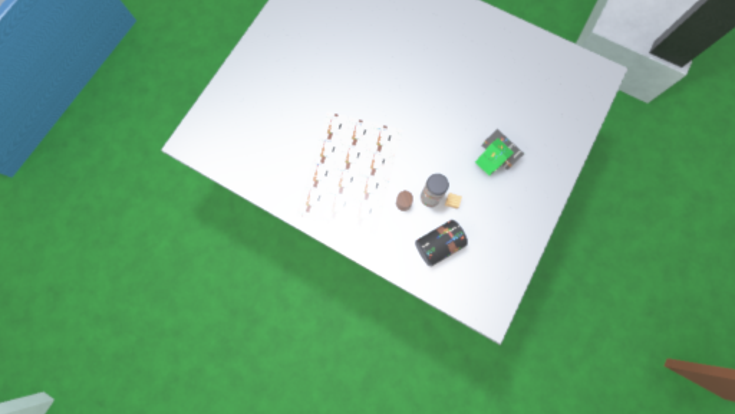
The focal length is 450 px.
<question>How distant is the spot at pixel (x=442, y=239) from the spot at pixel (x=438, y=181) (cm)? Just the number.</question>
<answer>14</answer>
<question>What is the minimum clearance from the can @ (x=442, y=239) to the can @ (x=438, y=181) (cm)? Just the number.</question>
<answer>5</answer>
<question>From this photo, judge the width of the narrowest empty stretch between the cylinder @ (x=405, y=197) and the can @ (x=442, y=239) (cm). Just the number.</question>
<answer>8</answer>
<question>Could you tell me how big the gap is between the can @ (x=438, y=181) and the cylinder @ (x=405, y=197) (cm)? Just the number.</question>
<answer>2</answer>
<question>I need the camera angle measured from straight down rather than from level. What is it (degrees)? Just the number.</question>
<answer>13</answer>
